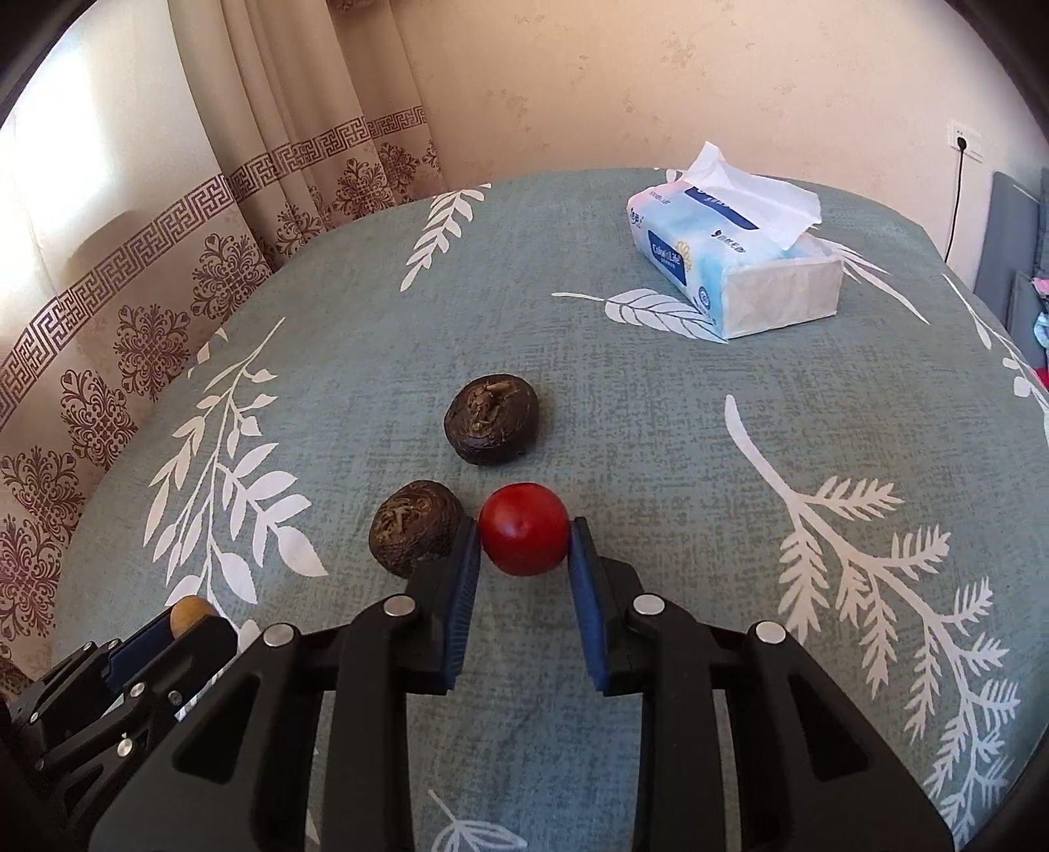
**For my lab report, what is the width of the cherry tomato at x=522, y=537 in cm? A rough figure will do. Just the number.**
3

